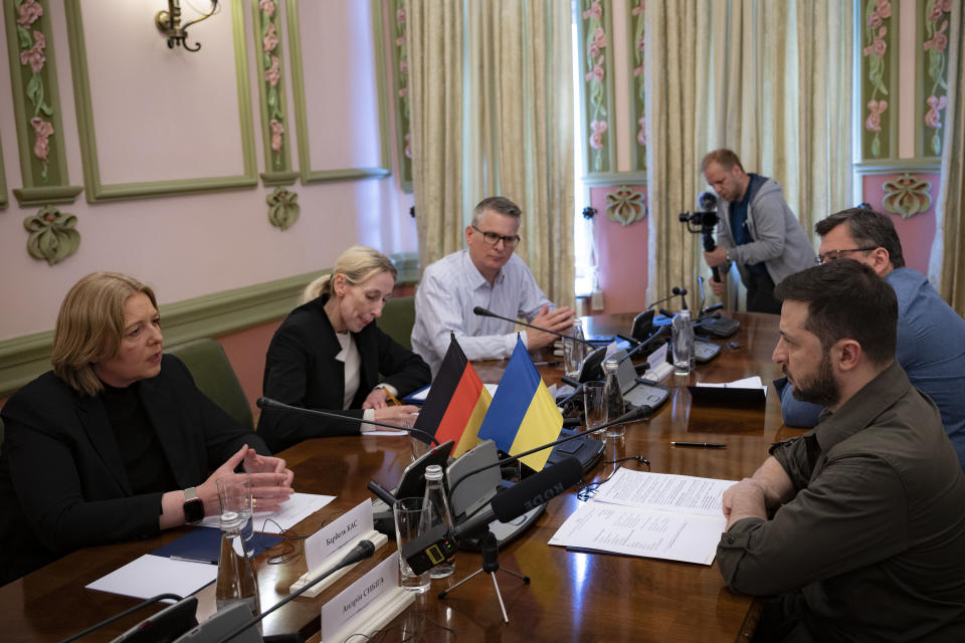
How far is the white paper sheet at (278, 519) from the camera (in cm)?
181.6
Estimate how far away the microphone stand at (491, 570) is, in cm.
135.6
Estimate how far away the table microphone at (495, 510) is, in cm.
138.5
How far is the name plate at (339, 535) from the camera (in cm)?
152.9
